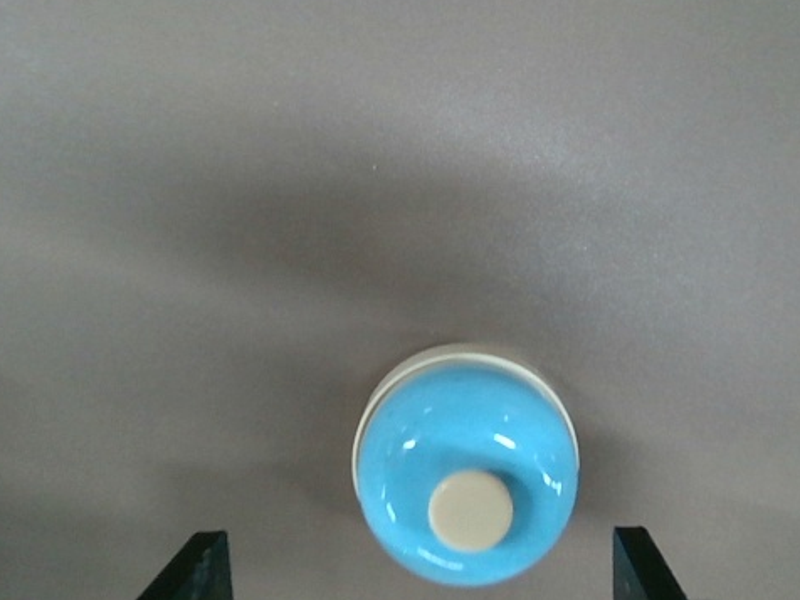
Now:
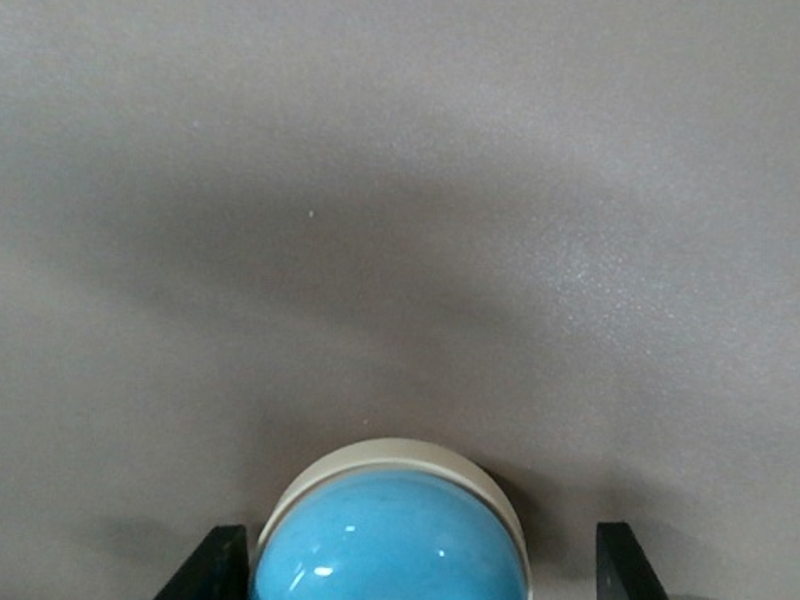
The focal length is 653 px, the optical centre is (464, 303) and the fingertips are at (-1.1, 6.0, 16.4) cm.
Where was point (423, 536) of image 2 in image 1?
[490, 407]
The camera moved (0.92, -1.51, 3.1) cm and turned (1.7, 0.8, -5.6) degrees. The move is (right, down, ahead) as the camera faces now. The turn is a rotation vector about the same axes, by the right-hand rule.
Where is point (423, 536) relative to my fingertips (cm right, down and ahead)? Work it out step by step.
In image 1: (490, 407)
Lens distortion: small
With the camera's turn undone = (490, 407) rotated by (-1.7, -0.8, 5.6) degrees = (470, 429)
Parallax in y = 429 - 536 = -107 px
Pixels from centre = 429 - 303 = 126 px
Depth = (focal length × move down - pixels from centre × move ahead) / parallax = (653 × (-1.51) - 126 × 3.1) / (-107) = (-986.03 - 390.6) / (-107) = -1376.63 / (-107) = 12.9 cm
Right of the camera = (x - centre x) × depth / focal length = (423 - 464) × 12.9 / 653 = -0.8 cm
Down from the camera = (y - centre y) × depth / focal length = (536 - 303) × 12.9 / 653 = 4.6 cm
Offset = (right, down, depth) - fingertips = (-0.8, 4.6, 12.9) - (-1.1, 6.0, 16.4) = (0.3, -1.4, -3.5) cm
Between the fingers? maybe
